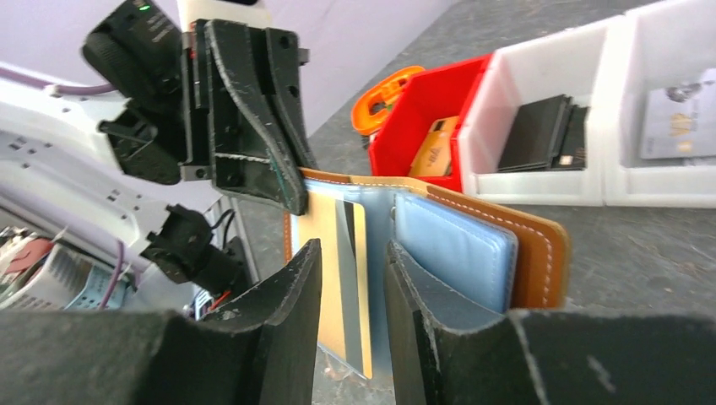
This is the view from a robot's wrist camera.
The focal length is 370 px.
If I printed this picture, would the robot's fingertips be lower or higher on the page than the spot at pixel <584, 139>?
Lower.

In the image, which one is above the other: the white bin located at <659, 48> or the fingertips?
The white bin located at <659, 48>.

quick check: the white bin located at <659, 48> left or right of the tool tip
Right.

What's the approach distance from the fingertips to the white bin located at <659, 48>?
23.5 cm.

